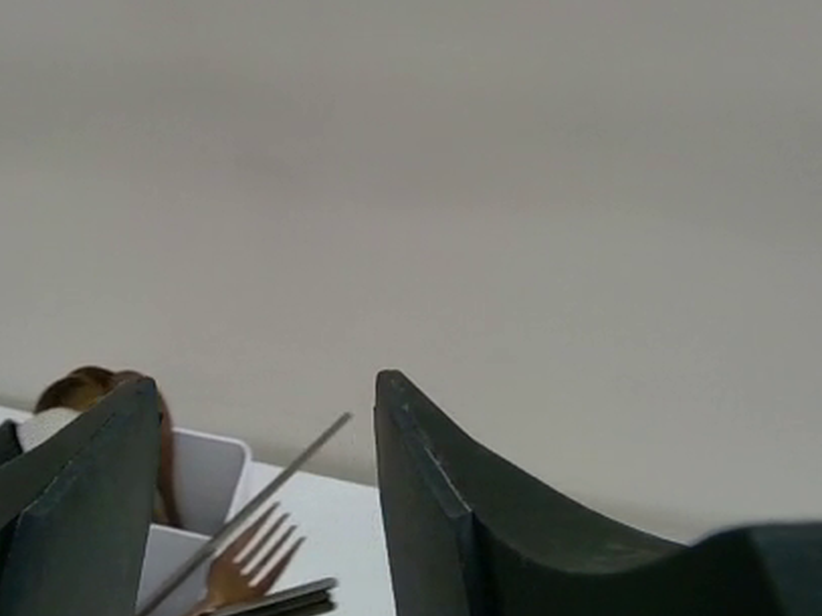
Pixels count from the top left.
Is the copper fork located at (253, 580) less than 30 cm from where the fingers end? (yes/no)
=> yes
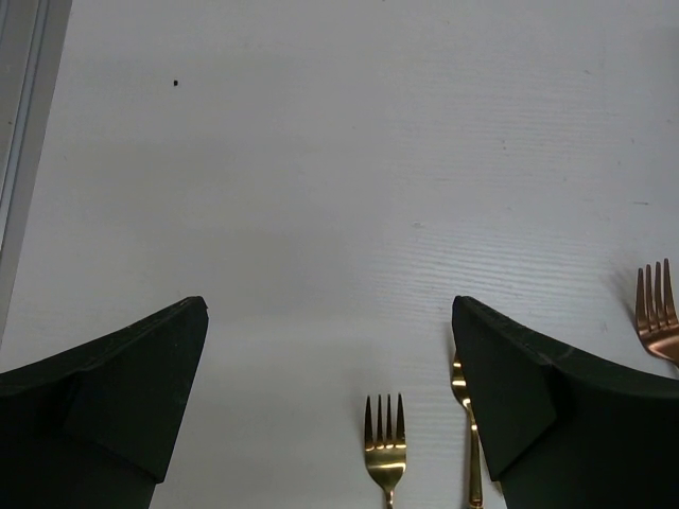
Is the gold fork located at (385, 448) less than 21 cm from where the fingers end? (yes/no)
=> yes
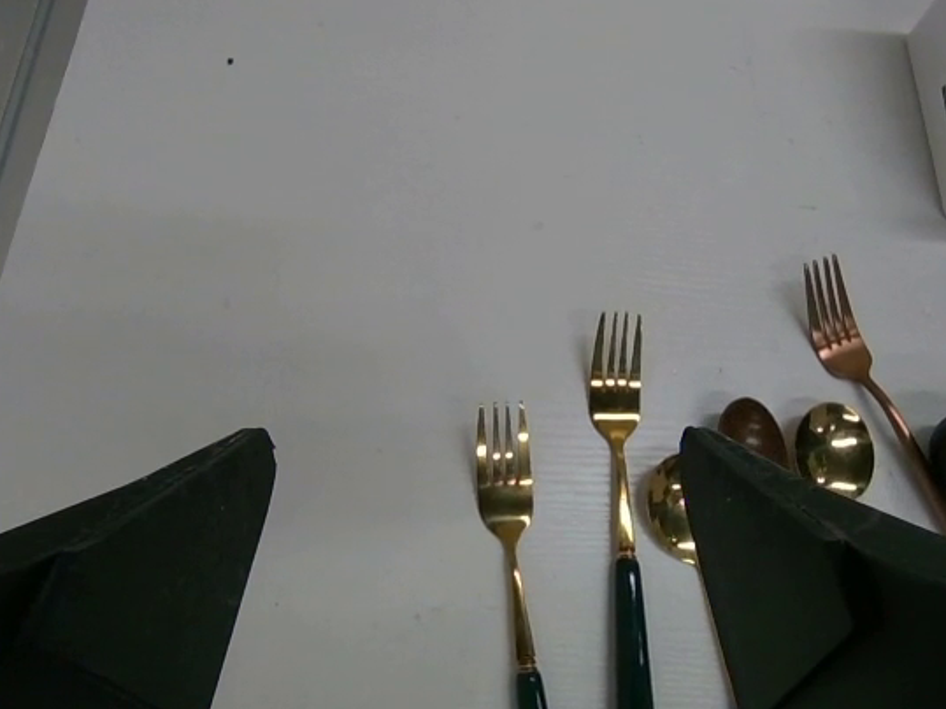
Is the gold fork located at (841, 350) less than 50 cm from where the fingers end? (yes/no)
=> yes
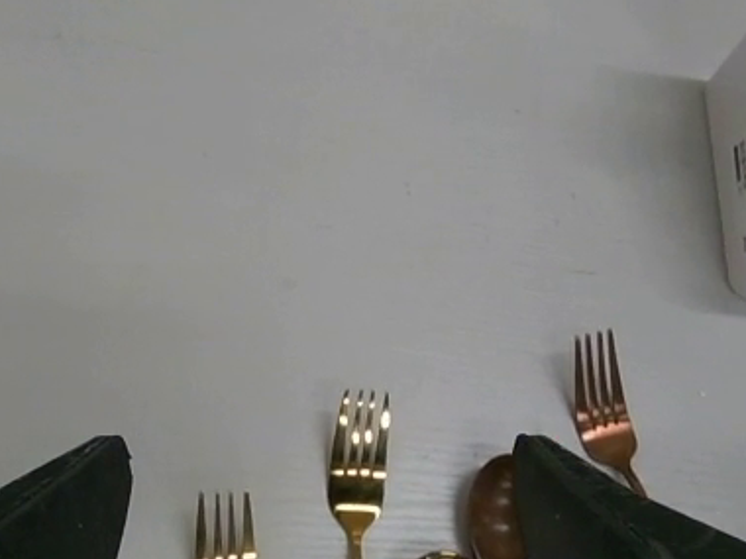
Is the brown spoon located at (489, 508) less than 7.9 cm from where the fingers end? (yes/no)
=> no
